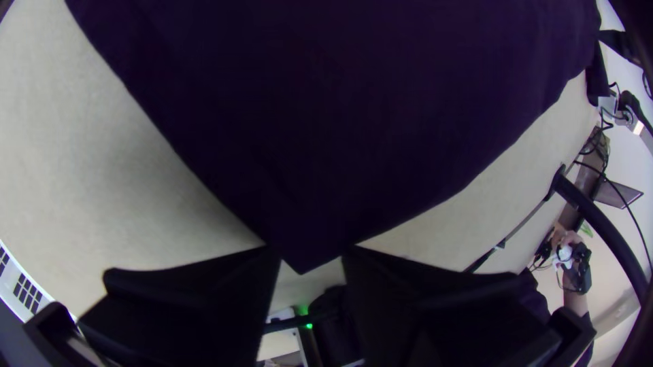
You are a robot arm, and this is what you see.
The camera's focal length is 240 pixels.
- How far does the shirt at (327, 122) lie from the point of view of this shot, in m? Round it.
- Somewhere near 0.09 metres.
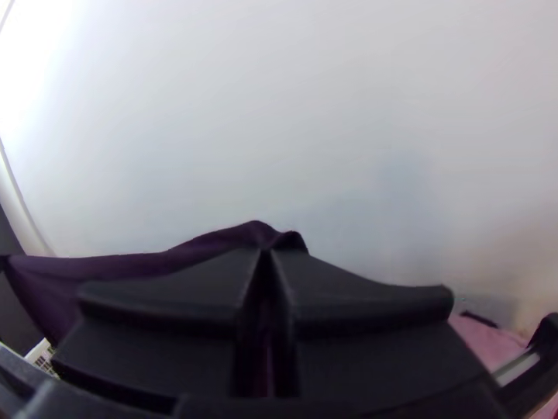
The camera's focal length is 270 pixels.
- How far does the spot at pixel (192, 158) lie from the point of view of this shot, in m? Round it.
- Somewhere near 0.43 metres.
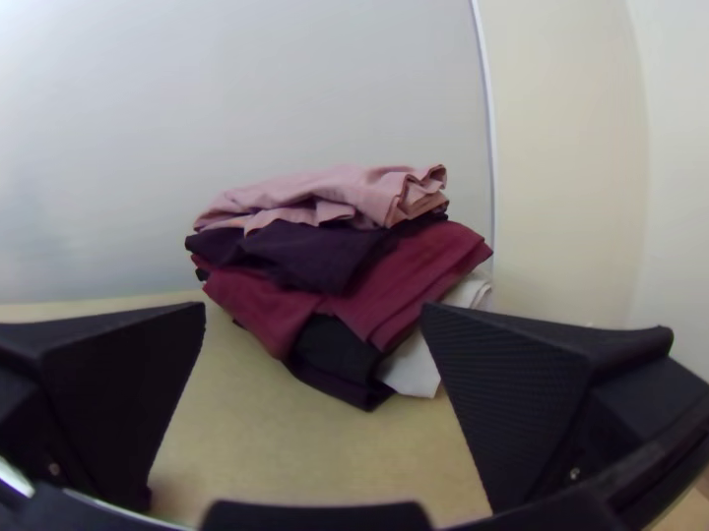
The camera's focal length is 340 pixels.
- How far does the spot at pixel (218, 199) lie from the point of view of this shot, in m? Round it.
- Somewhere near 0.41 metres.
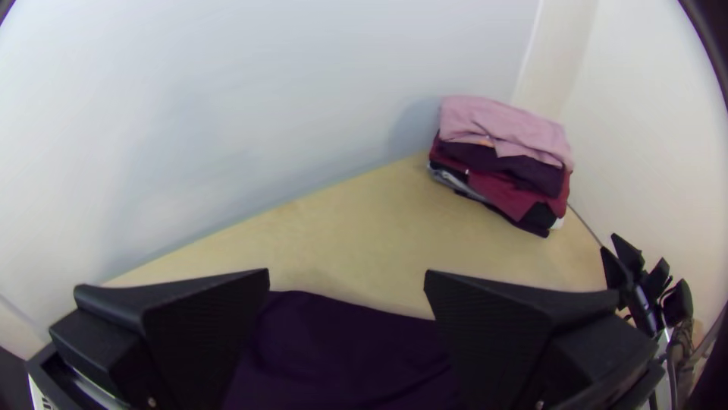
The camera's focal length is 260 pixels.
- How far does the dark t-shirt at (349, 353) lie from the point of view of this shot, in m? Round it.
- Somewhere near 0.34 metres.
